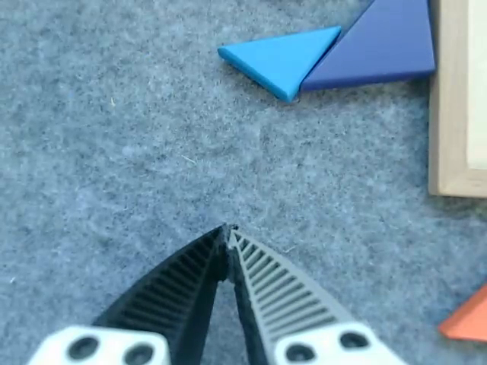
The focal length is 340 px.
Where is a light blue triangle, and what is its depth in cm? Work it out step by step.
Location: (285, 57)
Edges: (278, 36), (289, 101)
Apparent size = sqrt((289 - 278)**2 + (101 - 36)**2) = 66 px
Real size ~ 2.4 cm
Distance from the camera = focal length * real size / apparent size = 340 * 2.4 / 66 = 12.4 cm
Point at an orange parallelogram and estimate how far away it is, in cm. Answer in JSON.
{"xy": [468, 320], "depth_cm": 11.3}
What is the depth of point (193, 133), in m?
0.14
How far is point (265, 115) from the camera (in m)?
0.13
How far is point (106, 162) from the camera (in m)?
0.14
